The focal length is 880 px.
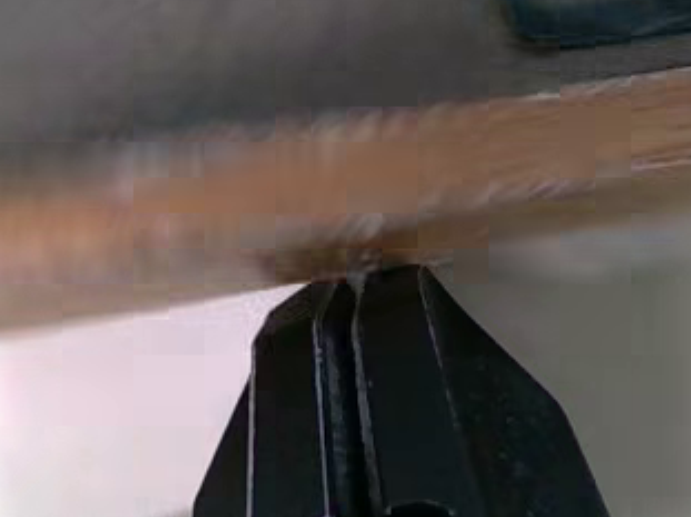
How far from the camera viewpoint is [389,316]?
78 millimetres

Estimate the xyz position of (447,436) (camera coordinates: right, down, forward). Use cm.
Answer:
(0.8, 1.3, 6.7)

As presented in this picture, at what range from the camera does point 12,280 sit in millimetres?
74

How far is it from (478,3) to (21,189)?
1.82 inches

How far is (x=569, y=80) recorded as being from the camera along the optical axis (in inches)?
3.25

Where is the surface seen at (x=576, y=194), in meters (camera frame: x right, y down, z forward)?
(0.021, -0.006, 0.082)

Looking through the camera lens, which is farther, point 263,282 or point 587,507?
point 263,282

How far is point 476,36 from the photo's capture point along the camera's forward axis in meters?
0.08

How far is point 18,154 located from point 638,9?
0.06m

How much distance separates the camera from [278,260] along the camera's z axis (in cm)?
8.3

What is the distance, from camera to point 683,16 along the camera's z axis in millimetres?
87

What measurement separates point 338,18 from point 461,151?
1.8cm

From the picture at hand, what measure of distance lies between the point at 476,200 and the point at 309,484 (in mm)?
29

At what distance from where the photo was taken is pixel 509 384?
0.07 metres

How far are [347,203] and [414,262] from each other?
1.5 centimetres

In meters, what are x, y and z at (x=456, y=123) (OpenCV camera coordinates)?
(0.010, -0.012, 0.078)

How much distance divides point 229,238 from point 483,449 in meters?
0.03

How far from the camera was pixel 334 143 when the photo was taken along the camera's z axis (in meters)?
0.08

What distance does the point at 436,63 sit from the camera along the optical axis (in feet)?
0.27
